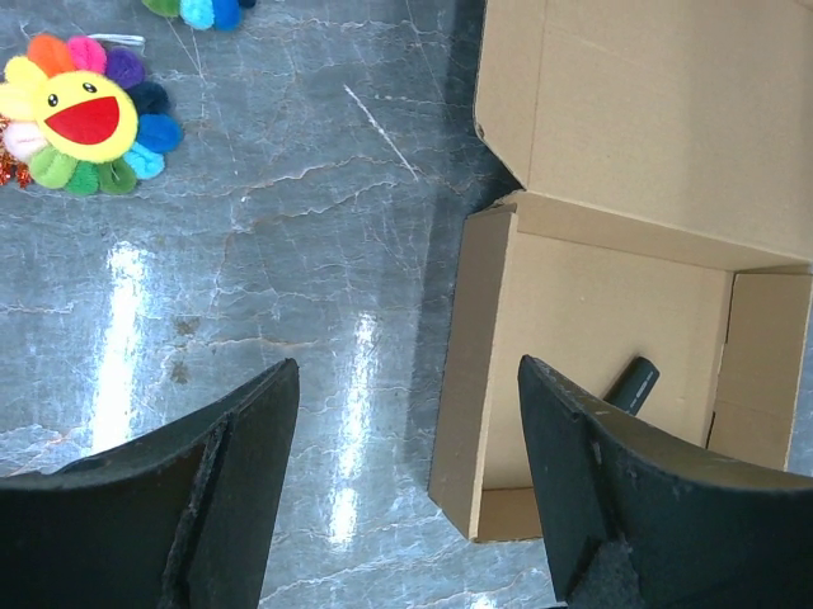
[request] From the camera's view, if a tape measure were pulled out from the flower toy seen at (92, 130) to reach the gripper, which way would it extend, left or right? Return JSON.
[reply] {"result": "right"}
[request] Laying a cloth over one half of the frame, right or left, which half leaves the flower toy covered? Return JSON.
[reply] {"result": "left"}
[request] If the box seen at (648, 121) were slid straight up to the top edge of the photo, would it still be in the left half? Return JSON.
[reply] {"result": "no"}
